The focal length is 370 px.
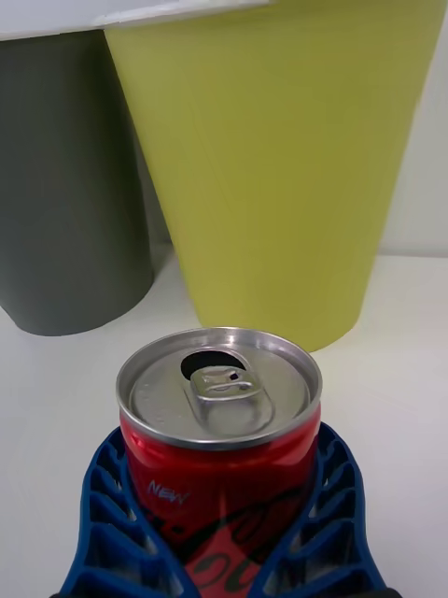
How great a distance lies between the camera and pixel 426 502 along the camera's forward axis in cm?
19.7

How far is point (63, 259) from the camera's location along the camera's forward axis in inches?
11.77

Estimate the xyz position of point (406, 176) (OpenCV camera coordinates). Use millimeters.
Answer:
(177, -119, 346)

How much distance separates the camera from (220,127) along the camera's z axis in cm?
18.1

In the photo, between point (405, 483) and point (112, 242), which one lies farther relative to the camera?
point (112, 242)

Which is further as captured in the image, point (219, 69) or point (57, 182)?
point (57, 182)

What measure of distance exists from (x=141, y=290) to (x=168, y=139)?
0.648 ft

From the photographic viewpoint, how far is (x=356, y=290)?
0.281 meters

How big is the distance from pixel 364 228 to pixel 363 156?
0.172ft

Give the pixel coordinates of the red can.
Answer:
[220, 439]

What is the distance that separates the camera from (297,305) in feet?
0.862

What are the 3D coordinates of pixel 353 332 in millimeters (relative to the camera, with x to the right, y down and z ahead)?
(112, 26, 308)

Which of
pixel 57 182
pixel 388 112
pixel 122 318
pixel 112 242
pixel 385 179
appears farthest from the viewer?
pixel 122 318

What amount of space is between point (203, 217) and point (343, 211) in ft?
0.278

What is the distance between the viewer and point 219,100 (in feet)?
0.564

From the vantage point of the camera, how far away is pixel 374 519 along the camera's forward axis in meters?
0.193

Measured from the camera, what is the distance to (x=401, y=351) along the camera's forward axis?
0.284 meters

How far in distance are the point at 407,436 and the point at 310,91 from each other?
206mm
